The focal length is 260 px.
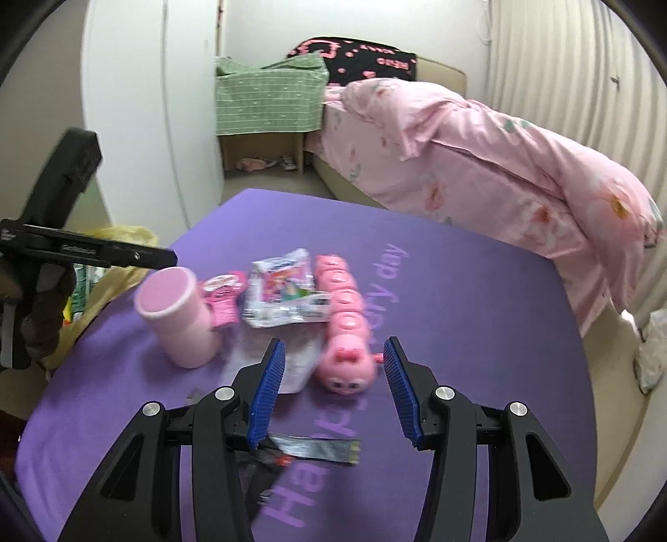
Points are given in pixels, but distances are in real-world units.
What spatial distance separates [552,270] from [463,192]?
28.2cm

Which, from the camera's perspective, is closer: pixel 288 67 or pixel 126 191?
pixel 126 191

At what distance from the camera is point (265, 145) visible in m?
1.78

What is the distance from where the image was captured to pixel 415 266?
0.911ft

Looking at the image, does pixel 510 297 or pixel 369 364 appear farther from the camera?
pixel 510 297

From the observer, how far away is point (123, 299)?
0.22m

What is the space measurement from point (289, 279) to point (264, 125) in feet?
5.25

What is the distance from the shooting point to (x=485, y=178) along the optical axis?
0.42 m

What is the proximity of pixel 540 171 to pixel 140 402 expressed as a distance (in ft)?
2.00

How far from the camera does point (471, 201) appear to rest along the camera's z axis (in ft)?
1.57

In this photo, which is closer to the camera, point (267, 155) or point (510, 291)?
point (510, 291)

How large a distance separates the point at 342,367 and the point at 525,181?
0.46 m

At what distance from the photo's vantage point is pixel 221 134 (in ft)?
4.46

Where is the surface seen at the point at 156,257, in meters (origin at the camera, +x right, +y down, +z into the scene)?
(-0.144, -0.019, 0.175)

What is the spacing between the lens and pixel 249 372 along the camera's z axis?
0.09 metres

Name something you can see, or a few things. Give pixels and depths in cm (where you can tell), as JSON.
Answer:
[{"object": "pink cup", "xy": [175, 313], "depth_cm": 14.1}, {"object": "clear blister pack", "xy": [298, 359]}, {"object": "pink quilt", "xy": [480, 167], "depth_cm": 43.4}, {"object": "pink heart-shaped wrapper", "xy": [223, 296], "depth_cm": 21.3}, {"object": "pink caterpillar toy", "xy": [346, 325], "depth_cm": 18.4}, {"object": "dark foil wrapper", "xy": [309, 448], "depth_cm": 14.0}]

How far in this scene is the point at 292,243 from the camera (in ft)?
0.99

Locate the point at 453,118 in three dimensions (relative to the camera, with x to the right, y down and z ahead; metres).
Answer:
(0.292, -0.393, 0.489)
